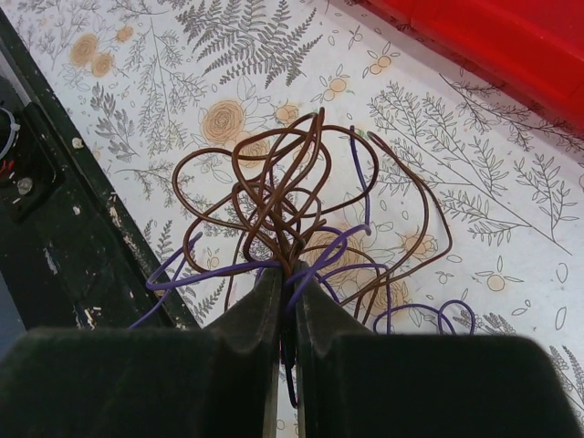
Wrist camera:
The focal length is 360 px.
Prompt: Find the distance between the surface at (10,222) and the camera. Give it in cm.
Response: about 36 centimetres

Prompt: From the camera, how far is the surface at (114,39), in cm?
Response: about 37 centimetres

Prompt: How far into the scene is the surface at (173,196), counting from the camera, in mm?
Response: about 297 millimetres

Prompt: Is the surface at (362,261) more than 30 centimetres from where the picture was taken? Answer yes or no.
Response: no

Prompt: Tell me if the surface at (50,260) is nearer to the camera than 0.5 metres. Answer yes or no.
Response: yes

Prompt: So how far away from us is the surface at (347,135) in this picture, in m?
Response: about 0.26 metres

